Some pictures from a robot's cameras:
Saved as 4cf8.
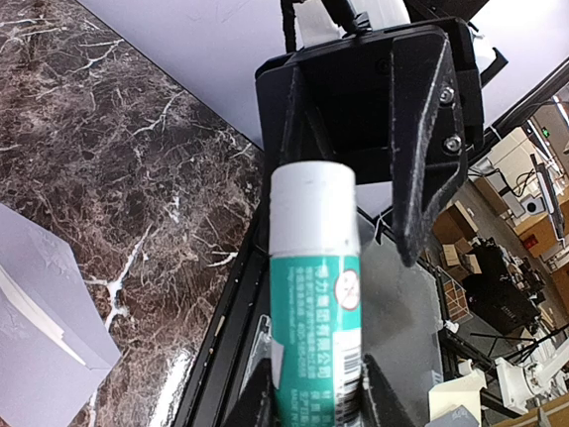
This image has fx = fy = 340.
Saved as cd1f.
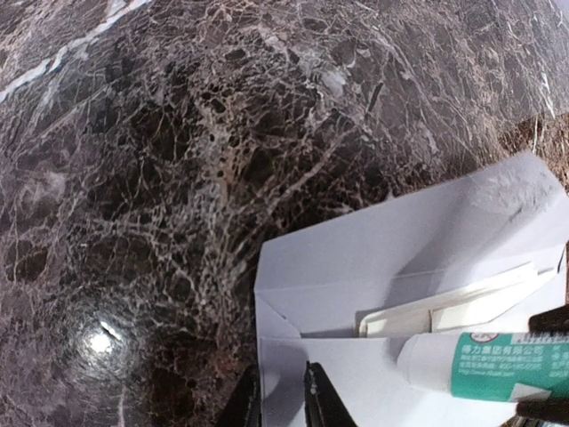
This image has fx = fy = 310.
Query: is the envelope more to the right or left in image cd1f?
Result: Right
